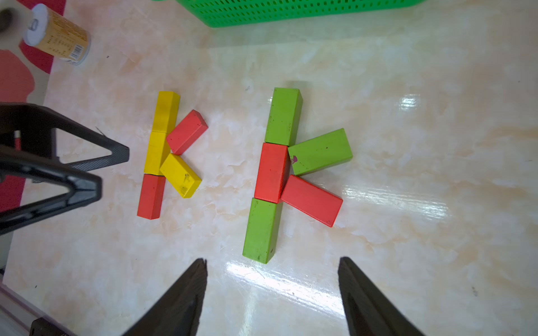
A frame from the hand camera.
| real length of the green block at [320, 151] | 59 mm |
| dist the red block at [311, 200] to the green-red-green column at [272, 171] | 50 mm |
| the green block at [320, 151] width across | 30 mm |
| required jaw opening for the red block at [311, 200] | 28 mm |
| the red block at [311, 200] longest dimension | 57 mm |
